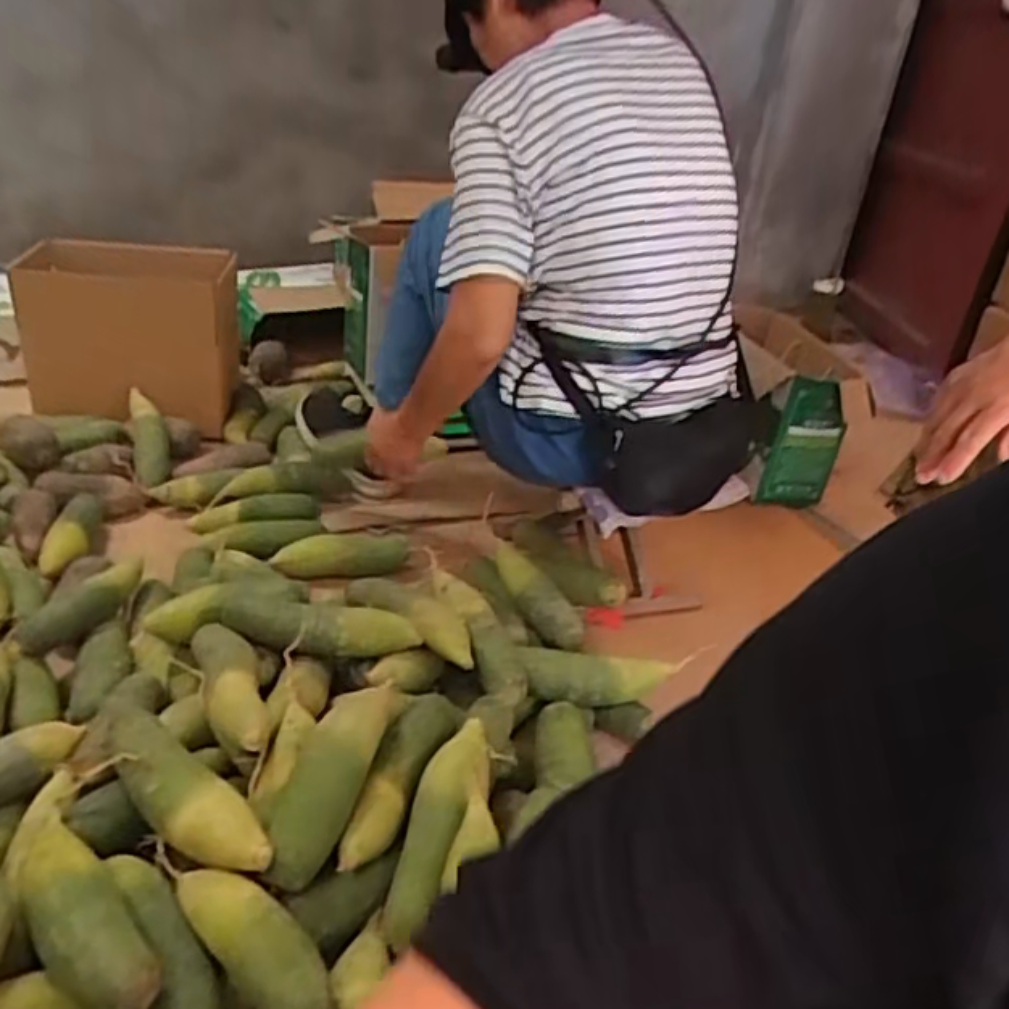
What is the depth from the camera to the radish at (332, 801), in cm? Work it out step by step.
Edges: (374, 687), (276, 886)
True span parallel to the image plane ≈ 19.1 cm
Apparent span = √((374 - 276)² + (886 - 687)²) = 222 px
Focal length ≈ 890 px
Depth = focal length · true span / apparent span = 890 · 19.1 / 222 = 76.6 cm
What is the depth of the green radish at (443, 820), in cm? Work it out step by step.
Edges: (481, 721), (383, 935)
True span parallel to the image plane ≈ 19.7 cm
Apparent span = √((481 - 383)² + (935 - 721)²) = 235 px
Depth = focal length · true span / apparent span = 890 · 19.7 / 235 = 74.6 cm
